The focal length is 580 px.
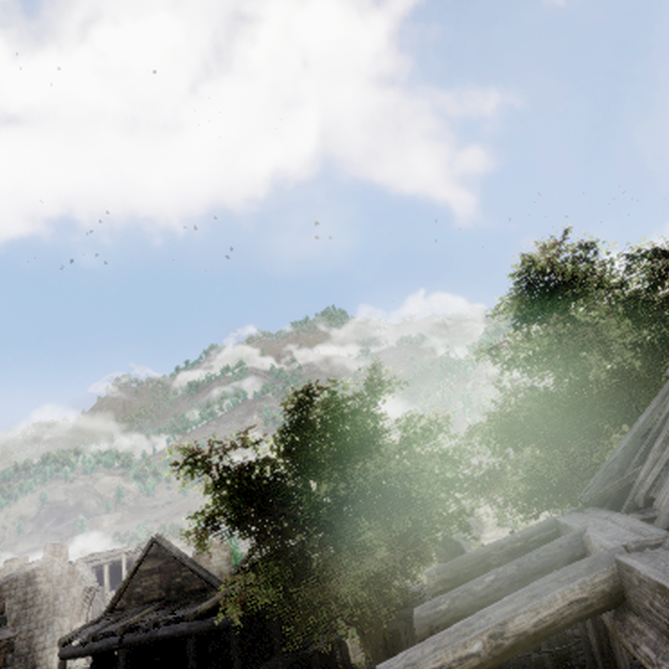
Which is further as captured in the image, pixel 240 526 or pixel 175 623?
pixel 175 623

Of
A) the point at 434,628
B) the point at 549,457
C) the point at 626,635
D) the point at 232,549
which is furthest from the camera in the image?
the point at 232,549

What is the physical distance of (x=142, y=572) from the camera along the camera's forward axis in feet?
102

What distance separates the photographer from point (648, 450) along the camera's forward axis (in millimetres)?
8775

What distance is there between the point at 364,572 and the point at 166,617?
15942mm

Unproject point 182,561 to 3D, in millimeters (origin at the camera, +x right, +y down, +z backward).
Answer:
(-7326, 10886, -29636)

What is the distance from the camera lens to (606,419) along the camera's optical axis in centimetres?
1627

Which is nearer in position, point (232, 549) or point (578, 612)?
point (578, 612)

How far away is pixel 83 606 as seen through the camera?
4506 cm

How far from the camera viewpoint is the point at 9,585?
43.6 m

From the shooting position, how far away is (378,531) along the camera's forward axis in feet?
49.7

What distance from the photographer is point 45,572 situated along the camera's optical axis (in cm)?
4599

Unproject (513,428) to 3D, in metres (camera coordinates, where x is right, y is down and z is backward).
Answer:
(4.88, 2.46, -15.75)

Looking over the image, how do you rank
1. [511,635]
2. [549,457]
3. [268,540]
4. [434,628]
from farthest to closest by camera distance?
[268,540] > [549,457] > [434,628] > [511,635]

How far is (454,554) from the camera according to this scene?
383 inches

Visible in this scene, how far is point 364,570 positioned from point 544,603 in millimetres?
10139

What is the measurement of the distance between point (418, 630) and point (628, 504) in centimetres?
334

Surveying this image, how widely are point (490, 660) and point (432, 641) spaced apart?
516mm

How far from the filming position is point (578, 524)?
8.00 m

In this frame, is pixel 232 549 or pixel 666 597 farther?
pixel 232 549

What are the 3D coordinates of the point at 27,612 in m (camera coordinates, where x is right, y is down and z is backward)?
(-21.79, 19.52, -44.16)

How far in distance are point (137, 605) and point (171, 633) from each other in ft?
19.2

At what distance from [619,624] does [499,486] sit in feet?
29.5
